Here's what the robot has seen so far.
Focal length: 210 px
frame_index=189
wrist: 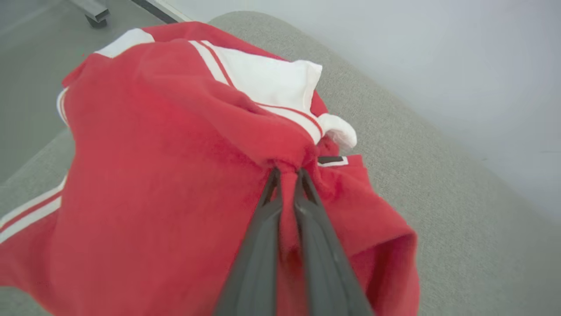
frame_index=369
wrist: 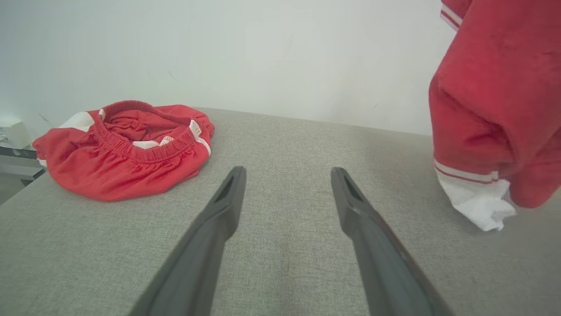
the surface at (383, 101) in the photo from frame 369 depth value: 59 cm
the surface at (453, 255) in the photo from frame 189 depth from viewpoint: 20 cm
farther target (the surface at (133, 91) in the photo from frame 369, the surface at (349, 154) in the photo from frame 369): the surface at (133, 91) in the photo from frame 369
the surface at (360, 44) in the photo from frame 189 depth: 37 cm
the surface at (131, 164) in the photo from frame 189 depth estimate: 13 cm
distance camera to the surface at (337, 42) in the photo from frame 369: 52 cm
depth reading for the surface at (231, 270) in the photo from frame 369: 17 cm
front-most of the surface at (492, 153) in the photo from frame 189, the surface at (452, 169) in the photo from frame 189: the surface at (452, 169) in the photo from frame 189
